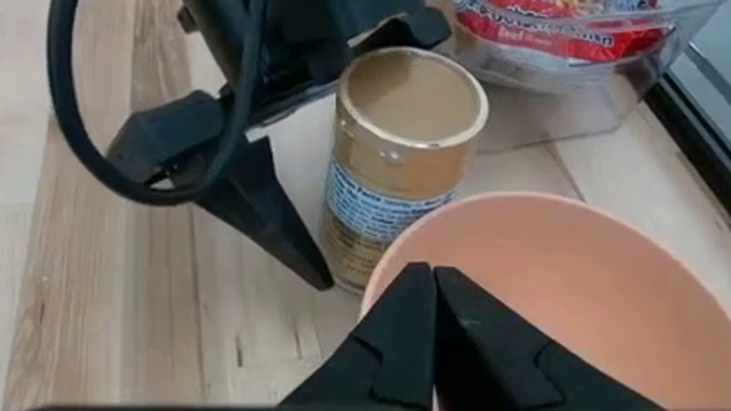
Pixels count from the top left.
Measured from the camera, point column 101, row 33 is 15.5 in away.
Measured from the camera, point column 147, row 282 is 11.1 in away.
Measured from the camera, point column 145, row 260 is 11.4 in away.
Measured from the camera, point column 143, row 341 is 10.4 in away.
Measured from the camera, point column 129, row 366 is 10.1 in away.
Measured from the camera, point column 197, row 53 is 15.6 in away.
